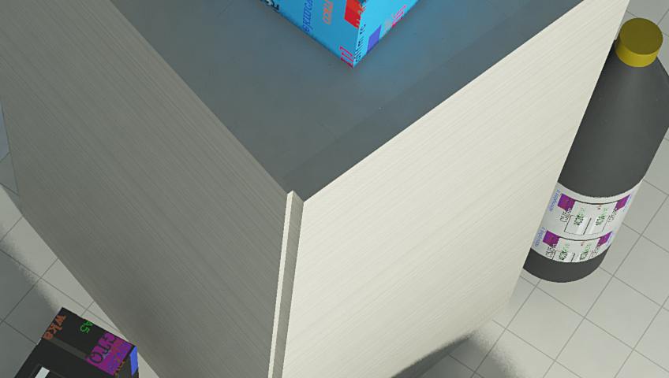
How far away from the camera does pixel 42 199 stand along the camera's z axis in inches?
52.80

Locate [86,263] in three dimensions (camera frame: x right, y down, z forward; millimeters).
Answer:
(-193, 58, 1347)

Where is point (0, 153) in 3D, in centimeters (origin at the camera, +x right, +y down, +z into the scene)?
(-46.7, -5.0, 242.5)

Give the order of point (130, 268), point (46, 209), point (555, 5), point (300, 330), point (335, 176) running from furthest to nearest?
point (46, 209) > point (130, 268) > point (300, 330) > point (555, 5) > point (335, 176)

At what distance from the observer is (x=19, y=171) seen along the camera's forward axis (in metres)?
1.35

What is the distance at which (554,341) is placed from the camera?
1.41 metres

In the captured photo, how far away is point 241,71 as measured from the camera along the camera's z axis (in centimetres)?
92.6

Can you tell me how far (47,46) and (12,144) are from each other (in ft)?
0.80

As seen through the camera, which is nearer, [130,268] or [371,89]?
[371,89]

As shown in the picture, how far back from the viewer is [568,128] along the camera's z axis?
1.14 metres

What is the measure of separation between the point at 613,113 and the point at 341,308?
265mm

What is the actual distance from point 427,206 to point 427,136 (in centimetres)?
10.8

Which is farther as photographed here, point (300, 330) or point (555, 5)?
point (300, 330)

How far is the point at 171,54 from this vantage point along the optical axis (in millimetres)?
927

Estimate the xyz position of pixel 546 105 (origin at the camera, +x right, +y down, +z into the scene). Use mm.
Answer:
(130, -52, 1064)

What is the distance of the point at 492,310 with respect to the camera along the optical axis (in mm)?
1394

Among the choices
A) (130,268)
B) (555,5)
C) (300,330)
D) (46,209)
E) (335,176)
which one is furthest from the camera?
(46,209)

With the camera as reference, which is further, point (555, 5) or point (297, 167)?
point (555, 5)

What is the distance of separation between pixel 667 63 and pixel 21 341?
617 mm

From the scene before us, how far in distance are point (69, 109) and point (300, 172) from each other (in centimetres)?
28.1

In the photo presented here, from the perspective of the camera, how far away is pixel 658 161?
1.50m

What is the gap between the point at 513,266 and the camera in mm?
1330

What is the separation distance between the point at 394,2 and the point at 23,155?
47.6cm
